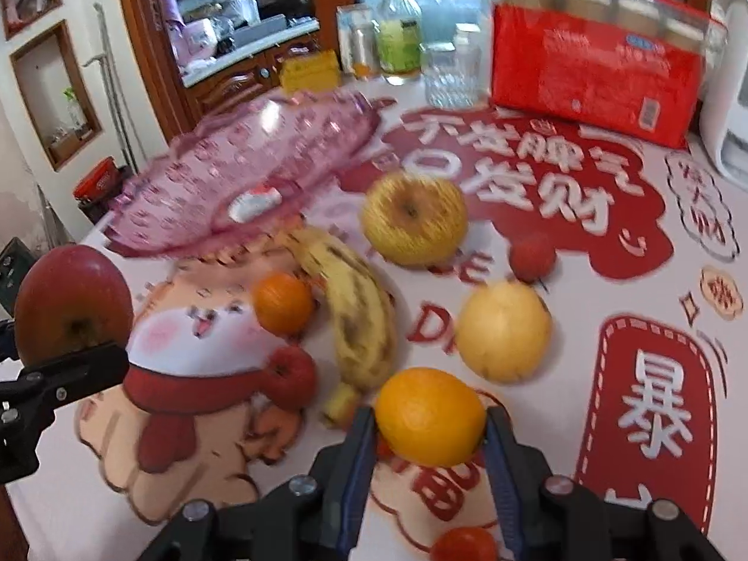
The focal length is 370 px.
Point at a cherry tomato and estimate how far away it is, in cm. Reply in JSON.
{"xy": [462, 555], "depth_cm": 13.0}
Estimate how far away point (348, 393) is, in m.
0.18
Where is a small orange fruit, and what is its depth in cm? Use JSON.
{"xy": [283, 302], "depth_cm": 20.2}
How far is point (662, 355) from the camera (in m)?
0.20
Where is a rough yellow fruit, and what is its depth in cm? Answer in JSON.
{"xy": [505, 324], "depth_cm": 17.1}
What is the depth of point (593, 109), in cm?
37.7
